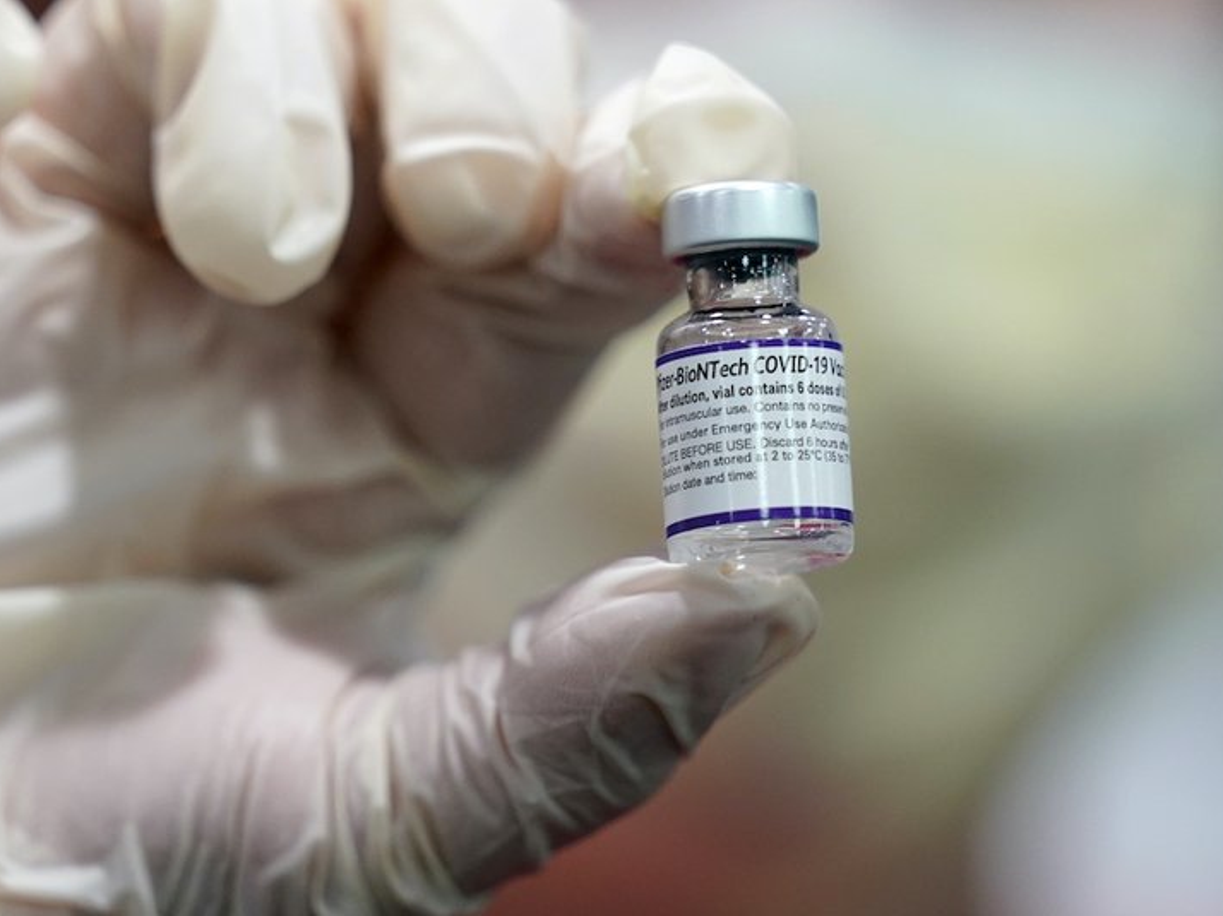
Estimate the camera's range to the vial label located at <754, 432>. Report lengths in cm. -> Approximately 18.2 centimetres.
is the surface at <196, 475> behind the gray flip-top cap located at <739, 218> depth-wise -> Yes.
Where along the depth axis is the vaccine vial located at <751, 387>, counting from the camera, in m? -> Approximately 0.183 metres.
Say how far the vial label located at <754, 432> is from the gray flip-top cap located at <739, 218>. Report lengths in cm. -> Approximately 2.0 centimetres.
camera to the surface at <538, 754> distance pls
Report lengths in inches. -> Approximately 8.3 inches.
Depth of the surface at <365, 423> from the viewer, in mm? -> Approximately 266 millimetres.
